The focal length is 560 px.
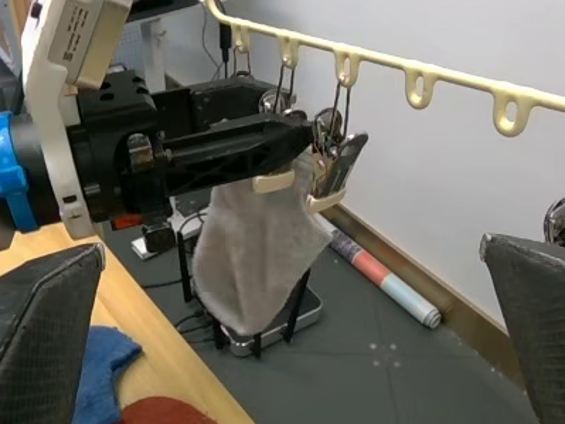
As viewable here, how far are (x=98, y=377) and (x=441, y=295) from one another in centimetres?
114.5

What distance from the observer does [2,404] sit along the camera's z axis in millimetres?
63

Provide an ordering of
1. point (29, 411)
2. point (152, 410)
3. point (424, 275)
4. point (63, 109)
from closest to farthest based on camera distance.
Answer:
1. point (29, 411)
2. point (63, 109)
3. point (152, 410)
4. point (424, 275)

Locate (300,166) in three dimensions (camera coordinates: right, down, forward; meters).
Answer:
(0.008, -0.021, 0.253)

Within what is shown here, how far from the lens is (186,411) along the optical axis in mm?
357

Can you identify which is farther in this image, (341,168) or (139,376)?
(139,376)

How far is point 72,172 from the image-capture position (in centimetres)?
20.3

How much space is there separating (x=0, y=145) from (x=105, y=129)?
0.140ft

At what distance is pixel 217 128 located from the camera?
0.228 meters

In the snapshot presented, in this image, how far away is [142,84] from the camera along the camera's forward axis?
0.719 ft

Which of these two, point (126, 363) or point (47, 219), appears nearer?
point (47, 219)

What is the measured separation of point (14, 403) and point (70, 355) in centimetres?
2.1

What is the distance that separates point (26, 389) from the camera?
0.069 metres

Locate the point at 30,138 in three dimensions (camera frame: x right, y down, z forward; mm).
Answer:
(-97, -28, 207)

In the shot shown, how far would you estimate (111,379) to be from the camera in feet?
1.220

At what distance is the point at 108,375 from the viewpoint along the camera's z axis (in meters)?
0.372

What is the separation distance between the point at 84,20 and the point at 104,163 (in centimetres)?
5.6

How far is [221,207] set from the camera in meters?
0.285

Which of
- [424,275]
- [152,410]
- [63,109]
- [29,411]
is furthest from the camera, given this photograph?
[424,275]

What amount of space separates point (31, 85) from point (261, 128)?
9.2 cm

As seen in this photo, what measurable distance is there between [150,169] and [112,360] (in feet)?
0.714

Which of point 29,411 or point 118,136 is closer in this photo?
point 29,411

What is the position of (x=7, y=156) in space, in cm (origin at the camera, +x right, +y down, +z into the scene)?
(-10.6, -2.1, 20.5)
